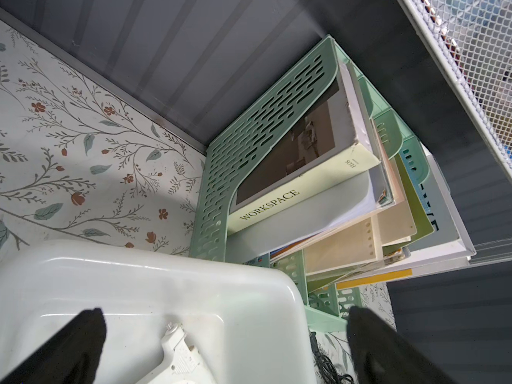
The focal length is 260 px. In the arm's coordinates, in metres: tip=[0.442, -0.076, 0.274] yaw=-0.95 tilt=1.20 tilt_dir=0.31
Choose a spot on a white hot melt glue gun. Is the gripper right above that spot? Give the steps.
White hot melt glue gun: pixel (182, 372)
Going straight down, the gripper lands at: (68, 353)
Offset right in the image ~ 0.119 m
Offset up in the image ~ -0.015 m
Image right, in the arm's axes = (cos(yaw), sin(yaw)) = (cos(-0.95), sin(-0.95)) = (0.582, -0.813)
Image up, in the arm's axes = (-sin(yaw), cos(yaw)) = (0.813, 0.582)
Move = offset right * image right + offset up * image up = 0.119 * (0.582, -0.813) + (-0.015) * (0.813, 0.582) = (0.057, -0.105) m
Target = tip + move = (0.442, -0.076) + (0.057, -0.105) = (0.499, -0.181) m
Length of the move = sqrt(0.057**2 + (-0.105)**2) = 0.119 m
Lined up (within 0.02 m)? 0.119 >= 0.02, so no
